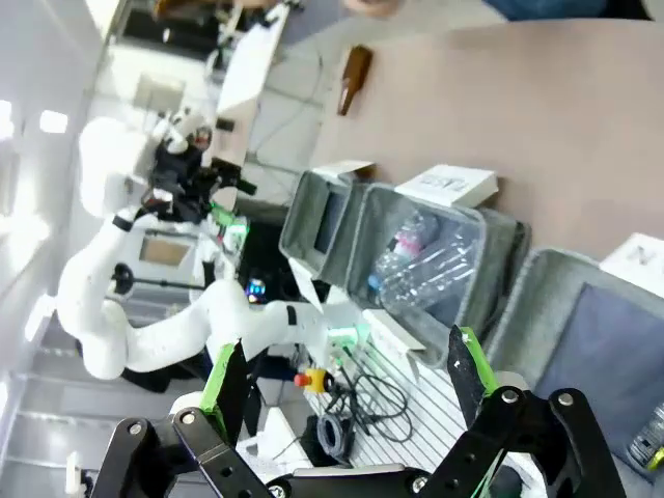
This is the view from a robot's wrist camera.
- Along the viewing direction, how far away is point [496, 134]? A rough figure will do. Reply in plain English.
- It's about 51 centimetres away.
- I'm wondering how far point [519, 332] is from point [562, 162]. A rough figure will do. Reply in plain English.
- Straight line: 23 centimetres.
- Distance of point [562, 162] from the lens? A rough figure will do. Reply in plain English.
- Depth: 41 centimetres.
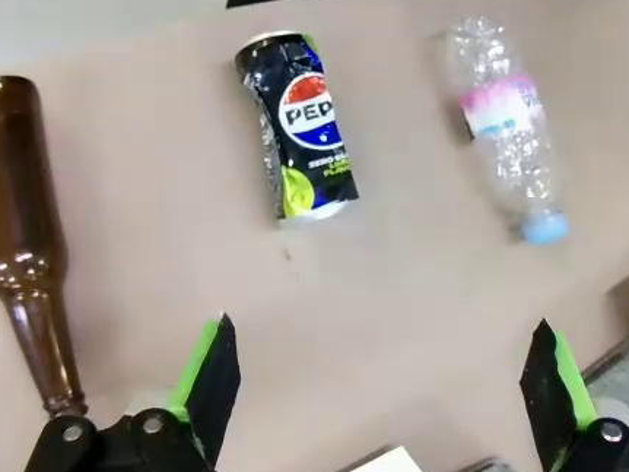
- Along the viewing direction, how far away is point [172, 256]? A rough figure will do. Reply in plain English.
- It's about 33 centimetres away.
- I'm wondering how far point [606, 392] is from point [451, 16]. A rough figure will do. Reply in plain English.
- Straight line: 34 centimetres.
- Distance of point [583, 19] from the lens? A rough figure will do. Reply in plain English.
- Depth: 45 centimetres.
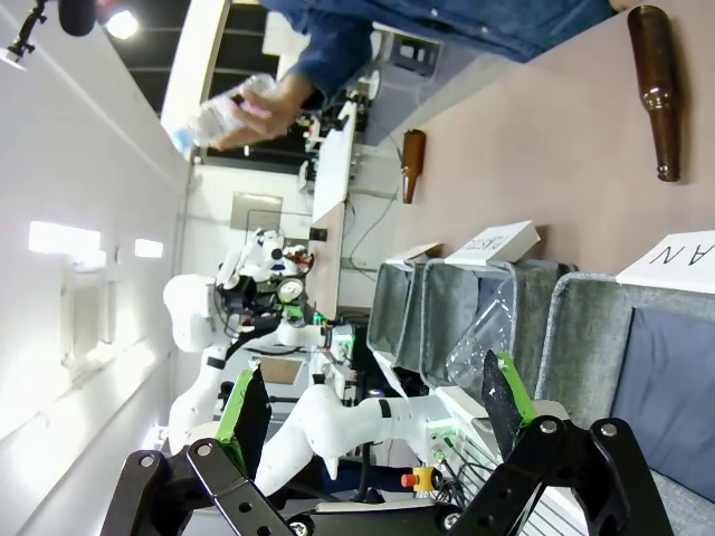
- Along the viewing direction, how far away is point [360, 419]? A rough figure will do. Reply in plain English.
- It's about 91 centimetres away.
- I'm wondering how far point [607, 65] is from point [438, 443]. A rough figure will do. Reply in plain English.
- Straight line: 85 centimetres.
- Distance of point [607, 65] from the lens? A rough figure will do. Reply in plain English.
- Depth: 39 centimetres.
